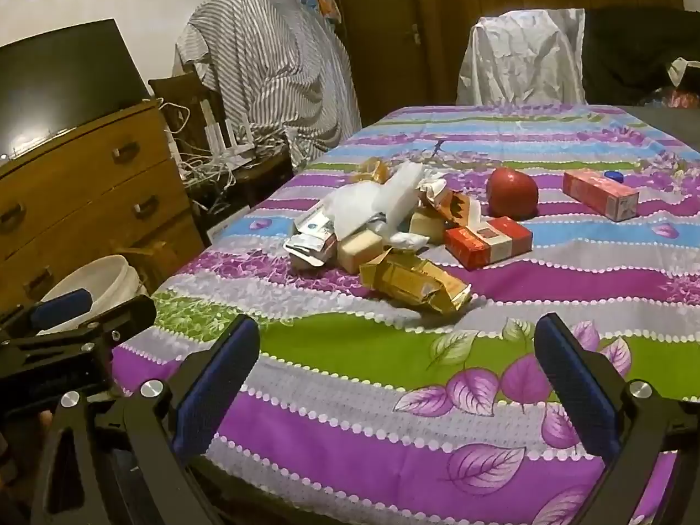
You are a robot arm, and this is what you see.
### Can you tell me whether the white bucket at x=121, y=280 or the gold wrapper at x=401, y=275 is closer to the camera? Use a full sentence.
In the depth comparison of the white bucket at x=121, y=280 and the gold wrapper at x=401, y=275, the closer one is the gold wrapper.

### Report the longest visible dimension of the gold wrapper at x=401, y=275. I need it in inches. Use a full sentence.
The length of the gold wrapper at x=401, y=275 is about 3.8 inches.

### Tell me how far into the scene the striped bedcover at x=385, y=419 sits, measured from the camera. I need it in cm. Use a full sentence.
The striped bedcover at x=385, y=419 is at a depth of 19.8 centimeters.

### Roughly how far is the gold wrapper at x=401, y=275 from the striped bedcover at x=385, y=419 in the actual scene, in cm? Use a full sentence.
The 3D distance between the gold wrapper at x=401, y=275 and the striped bedcover at x=385, y=419 comes to 13.5 centimeters.

